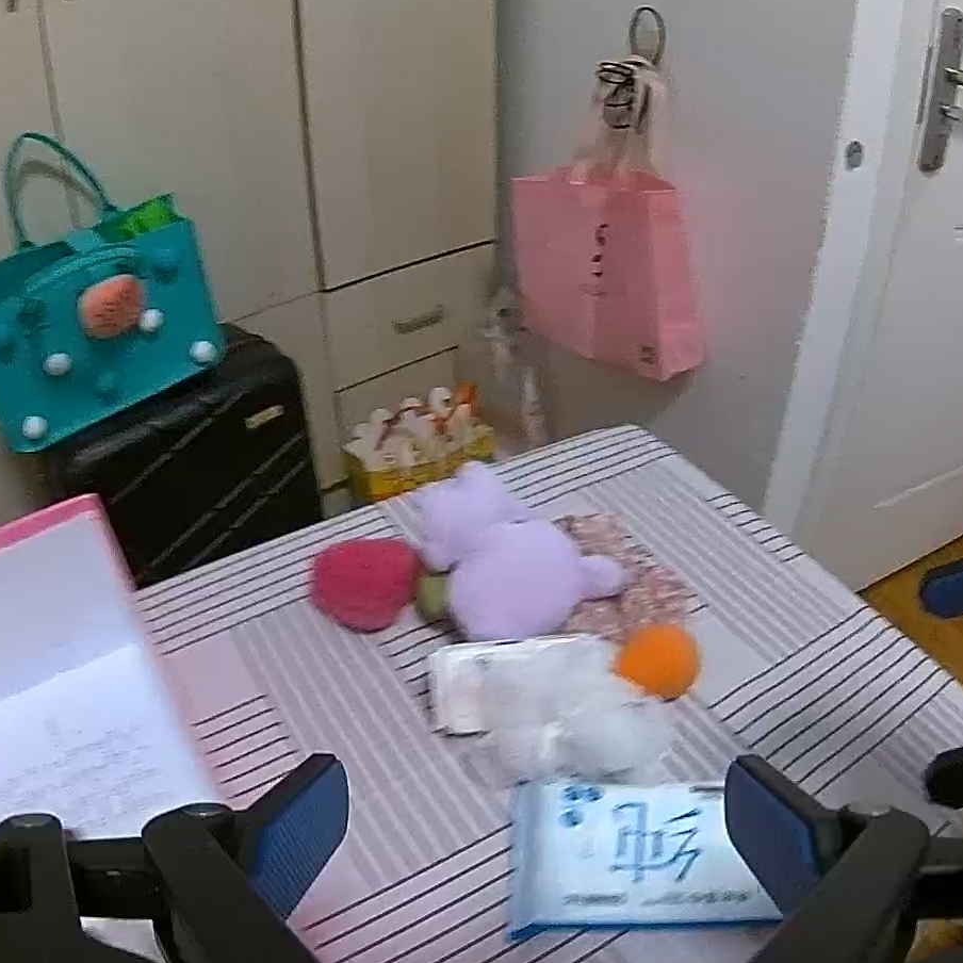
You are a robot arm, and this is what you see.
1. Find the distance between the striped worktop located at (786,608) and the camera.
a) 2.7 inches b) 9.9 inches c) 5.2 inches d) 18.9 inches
d
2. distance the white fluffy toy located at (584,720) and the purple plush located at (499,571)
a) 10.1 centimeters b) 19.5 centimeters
a
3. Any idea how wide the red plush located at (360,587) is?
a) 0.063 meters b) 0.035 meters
a
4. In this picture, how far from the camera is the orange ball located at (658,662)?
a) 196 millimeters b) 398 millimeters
b
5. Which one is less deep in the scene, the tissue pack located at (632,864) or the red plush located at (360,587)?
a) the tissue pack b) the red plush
a
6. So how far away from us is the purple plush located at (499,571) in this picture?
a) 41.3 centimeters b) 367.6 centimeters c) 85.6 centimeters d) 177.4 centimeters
a
